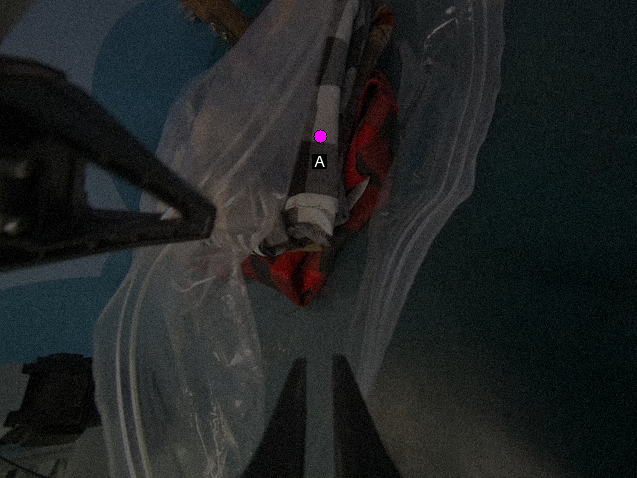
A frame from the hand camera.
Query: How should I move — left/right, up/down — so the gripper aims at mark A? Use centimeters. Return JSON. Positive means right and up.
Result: {"right_cm": 0.4, "up_cm": 5.8}
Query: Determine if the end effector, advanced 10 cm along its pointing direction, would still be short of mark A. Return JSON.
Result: {"estimate": true}
